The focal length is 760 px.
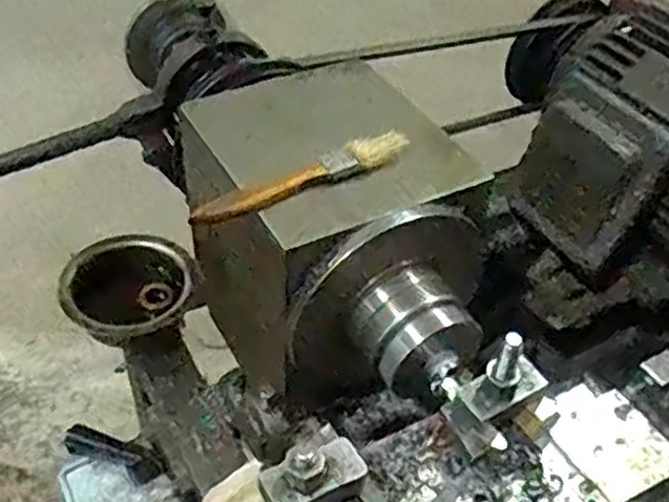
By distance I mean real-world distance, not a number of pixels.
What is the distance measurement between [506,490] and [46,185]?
5.214 ft

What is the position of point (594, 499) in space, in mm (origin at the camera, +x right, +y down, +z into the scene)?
(149, 142, 440)

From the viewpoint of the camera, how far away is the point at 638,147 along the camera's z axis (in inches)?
23.92

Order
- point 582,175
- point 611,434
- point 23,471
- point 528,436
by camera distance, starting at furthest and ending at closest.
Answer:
point 23,471 > point 582,175 > point 611,434 > point 528,436

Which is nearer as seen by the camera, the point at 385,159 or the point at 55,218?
the point at 385,159

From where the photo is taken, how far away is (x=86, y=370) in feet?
5.328

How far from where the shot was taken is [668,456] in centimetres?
50.9

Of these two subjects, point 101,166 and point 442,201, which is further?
point 101,166

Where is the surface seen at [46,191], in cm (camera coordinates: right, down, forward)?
(-69.3, -14.3, 179.6)

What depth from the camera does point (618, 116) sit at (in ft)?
2.087

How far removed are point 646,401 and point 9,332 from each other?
5.237 feet

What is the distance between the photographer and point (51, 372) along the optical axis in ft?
5.295

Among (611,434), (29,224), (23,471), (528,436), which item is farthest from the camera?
(29,224)

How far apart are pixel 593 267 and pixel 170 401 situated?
0.406 metres

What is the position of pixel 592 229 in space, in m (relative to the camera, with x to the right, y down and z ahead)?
(0.214, -0.018, 0.637)

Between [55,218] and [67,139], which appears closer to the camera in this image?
[67,139]

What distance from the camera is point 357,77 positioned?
57.5cm

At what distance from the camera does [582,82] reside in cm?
65.4

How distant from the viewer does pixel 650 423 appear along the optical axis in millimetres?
524

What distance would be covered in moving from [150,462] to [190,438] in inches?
1.75

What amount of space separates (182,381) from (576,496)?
41.0 centimetres

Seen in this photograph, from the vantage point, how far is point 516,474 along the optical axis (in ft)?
1.472

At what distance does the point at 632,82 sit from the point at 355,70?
10.19 inches
